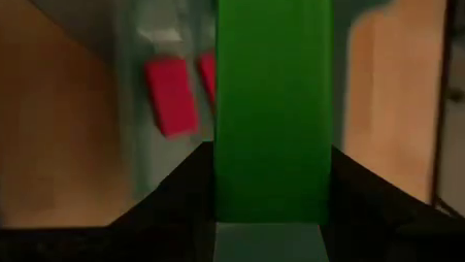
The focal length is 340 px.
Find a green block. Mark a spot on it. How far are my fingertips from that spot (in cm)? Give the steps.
Where the fingertips would meet: at (268, 158), depth ≈ 11.0 cm
Green block: at (274, 28), depth ≈ 8.5 cm
Forward = object depth − fingertip depth = 8.5 − 11.0 = -2.5 cm
Right of the fingertips ≈ -0.1 cm
Down from the fingertips ≈ -3.7 cm
Straight-line distance = √(forward² + right² + down²) = √((-2.5)² + (-0.1)² + (-3.7)²) = 4.5 cm
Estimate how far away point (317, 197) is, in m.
0.08
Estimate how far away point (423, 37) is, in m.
0.41
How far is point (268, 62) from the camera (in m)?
0.09
